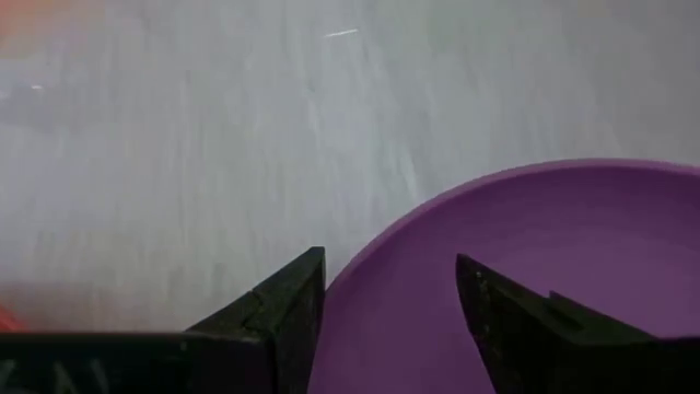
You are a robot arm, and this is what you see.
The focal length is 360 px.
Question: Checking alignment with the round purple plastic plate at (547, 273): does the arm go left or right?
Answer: right

